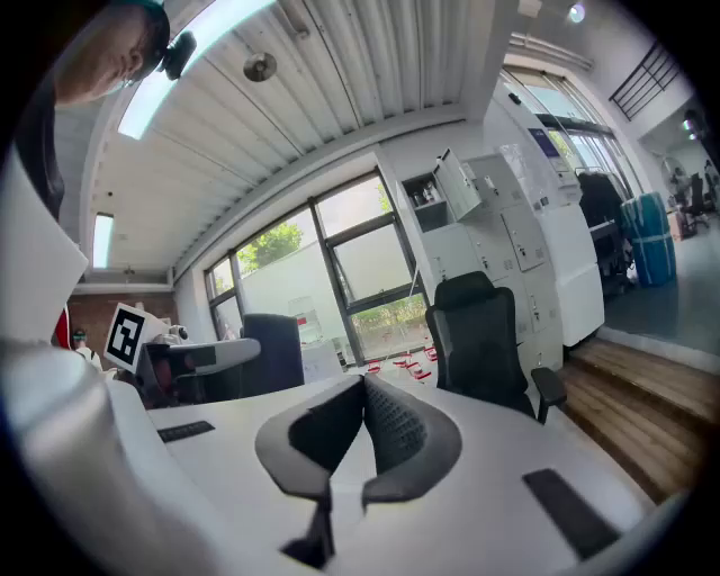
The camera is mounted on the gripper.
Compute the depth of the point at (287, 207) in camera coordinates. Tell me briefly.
The range from the camera to the point at (287, 207) is 2.10 metres.
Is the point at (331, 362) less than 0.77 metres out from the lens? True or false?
false
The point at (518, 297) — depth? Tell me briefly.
From where the picture was taken, the point at (518, 297) is about 0.93 metres away.
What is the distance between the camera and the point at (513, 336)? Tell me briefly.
In camera coordinates, the point at (513, 336) has a depth of 0.71 metres.
